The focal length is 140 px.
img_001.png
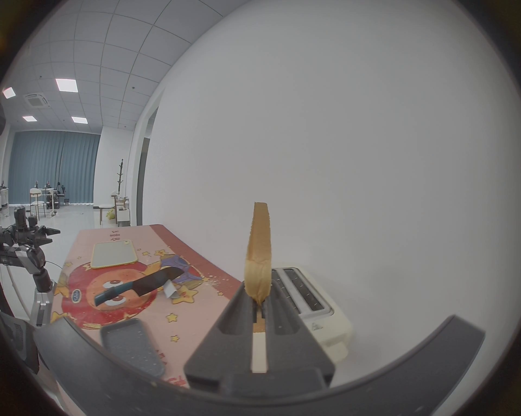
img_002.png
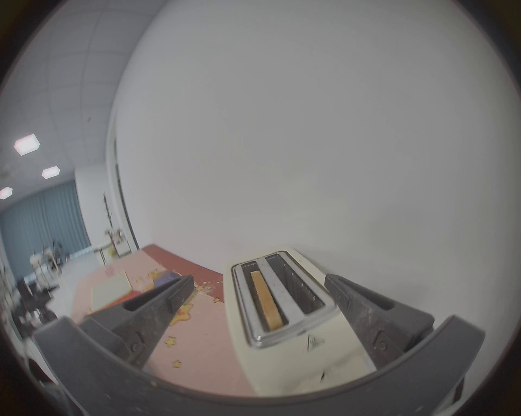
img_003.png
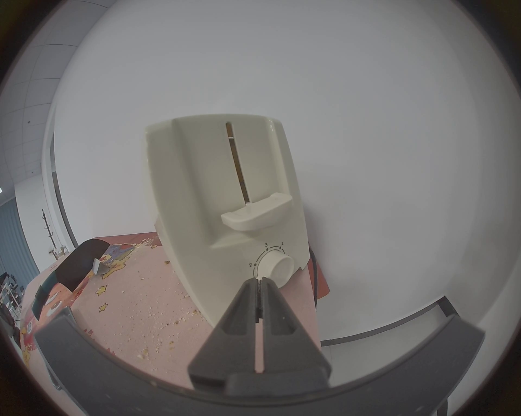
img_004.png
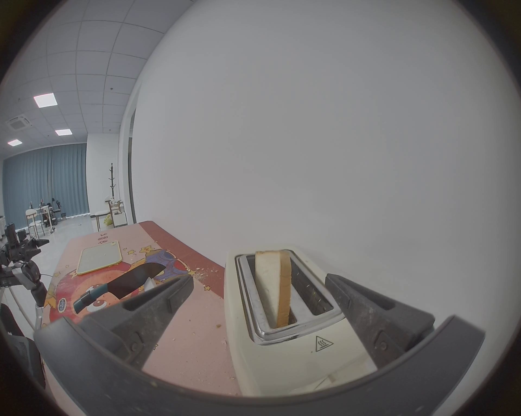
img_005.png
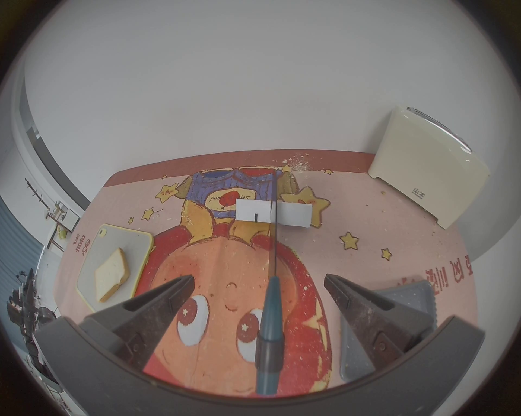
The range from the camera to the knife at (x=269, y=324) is 9.2 centimeters.
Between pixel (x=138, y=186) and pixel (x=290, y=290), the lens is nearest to pixel (x=290, y=290).
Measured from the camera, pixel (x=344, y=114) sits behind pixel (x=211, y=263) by 6.7 centimeters.
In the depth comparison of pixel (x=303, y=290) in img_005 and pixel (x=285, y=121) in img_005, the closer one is pixel (x=303, y=290) in img_005.
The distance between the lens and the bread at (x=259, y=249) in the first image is 7.4 centimeters.
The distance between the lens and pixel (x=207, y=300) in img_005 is 15.4 centimeters.
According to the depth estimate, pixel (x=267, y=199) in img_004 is 29.8 centimeters from the camera.
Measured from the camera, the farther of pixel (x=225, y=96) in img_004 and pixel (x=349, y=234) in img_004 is pixel (x=225, y=96) in img_004.
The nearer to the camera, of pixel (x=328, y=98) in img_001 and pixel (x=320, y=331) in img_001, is pixel (x=320, y=331) in img_001.
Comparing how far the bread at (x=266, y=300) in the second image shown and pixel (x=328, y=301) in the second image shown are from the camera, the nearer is pixel (x=328, y=301) in the second image shown.
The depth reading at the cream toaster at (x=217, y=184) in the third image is 8.9 centimeters.
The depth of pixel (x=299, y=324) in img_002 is 10.6 centimeters.
